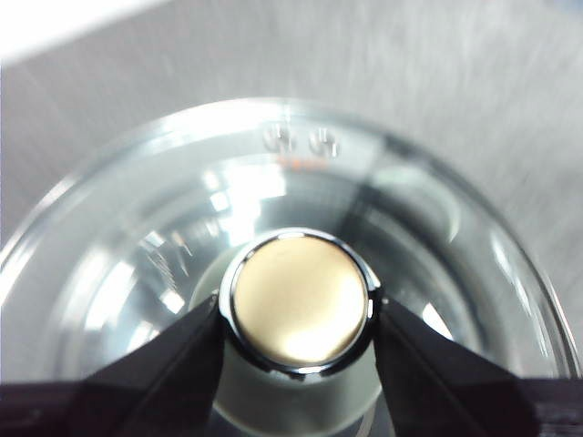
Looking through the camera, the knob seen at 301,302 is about 0.11 metres away.
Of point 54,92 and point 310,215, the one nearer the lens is point 310,215.
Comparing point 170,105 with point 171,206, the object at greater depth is point 170,105.
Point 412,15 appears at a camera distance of 0.64 metres.
